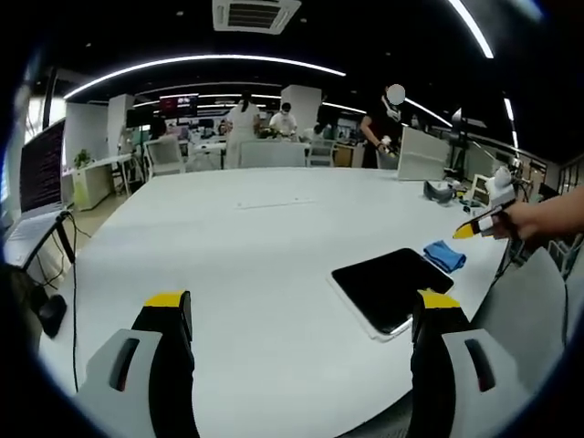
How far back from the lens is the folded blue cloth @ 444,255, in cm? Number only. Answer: 37
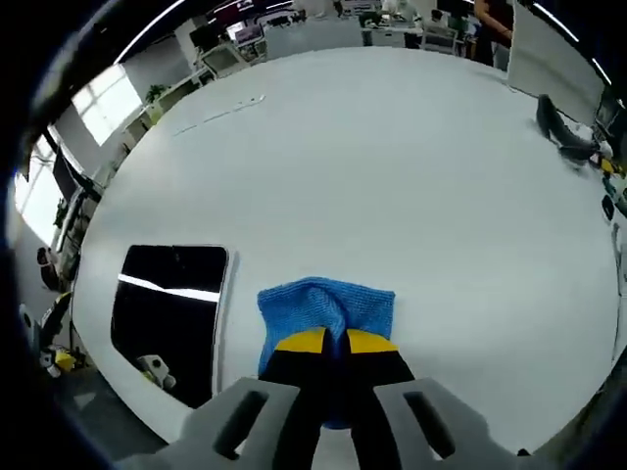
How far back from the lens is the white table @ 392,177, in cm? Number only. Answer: 18
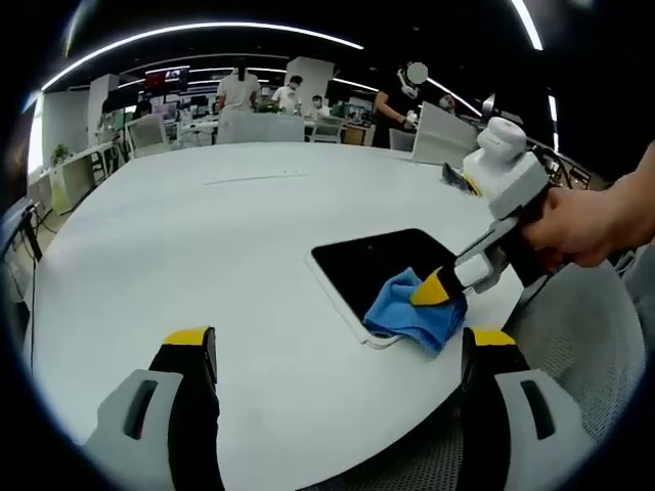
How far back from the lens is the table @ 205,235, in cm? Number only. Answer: 31
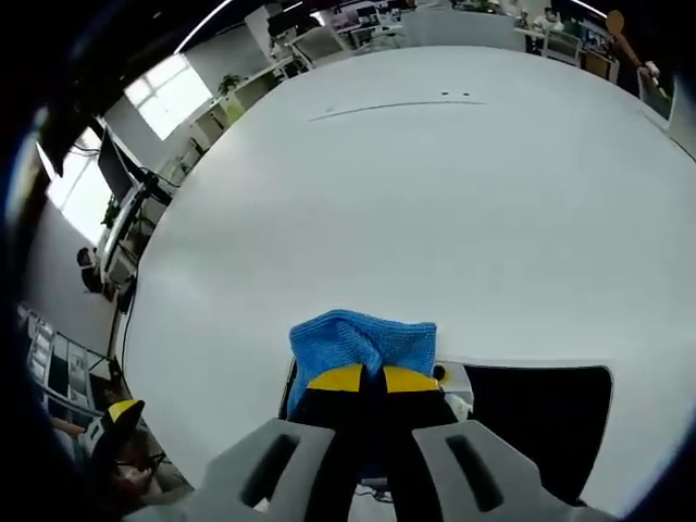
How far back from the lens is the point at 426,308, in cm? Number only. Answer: 15
